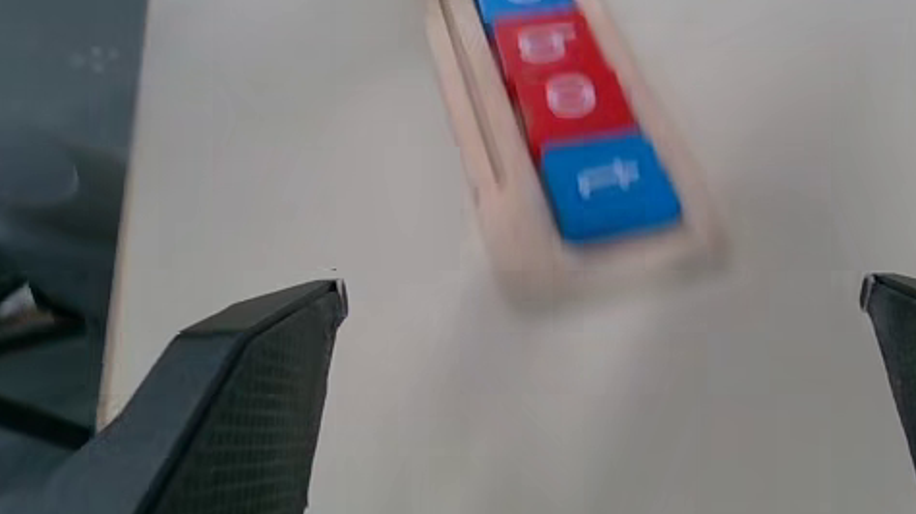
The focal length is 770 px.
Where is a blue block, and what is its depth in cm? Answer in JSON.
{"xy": [607, 186], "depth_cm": 21.8}
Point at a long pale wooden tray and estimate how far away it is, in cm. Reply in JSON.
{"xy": [542, 269], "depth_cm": 20.2}
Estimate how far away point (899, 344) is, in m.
0.096
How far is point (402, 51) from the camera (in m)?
0.268
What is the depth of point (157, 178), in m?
0.236
